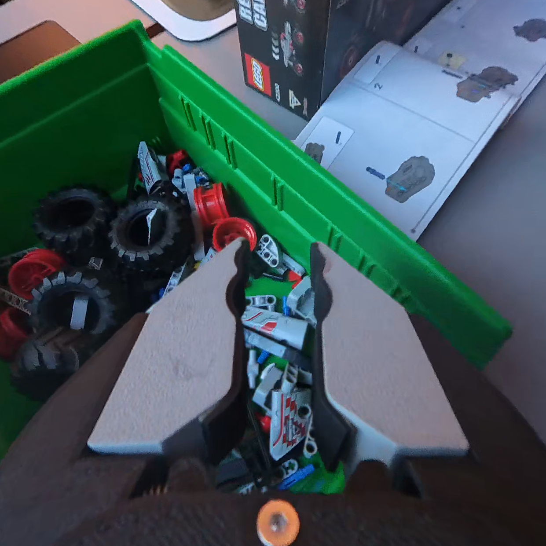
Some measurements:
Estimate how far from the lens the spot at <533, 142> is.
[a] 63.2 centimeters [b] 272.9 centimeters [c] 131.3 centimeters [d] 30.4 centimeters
[d] 30.4 centimeters
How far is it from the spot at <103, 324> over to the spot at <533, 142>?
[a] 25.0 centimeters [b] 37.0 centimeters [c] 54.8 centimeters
[b] 37.0 centimeters
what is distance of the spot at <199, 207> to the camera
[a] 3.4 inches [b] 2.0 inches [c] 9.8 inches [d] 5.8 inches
[c] 9.8 inches
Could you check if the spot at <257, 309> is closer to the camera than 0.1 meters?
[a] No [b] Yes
[a] No
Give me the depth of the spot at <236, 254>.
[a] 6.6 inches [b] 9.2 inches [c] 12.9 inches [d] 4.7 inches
[d] 4.7 inches
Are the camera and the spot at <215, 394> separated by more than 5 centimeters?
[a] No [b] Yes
[b] Yes
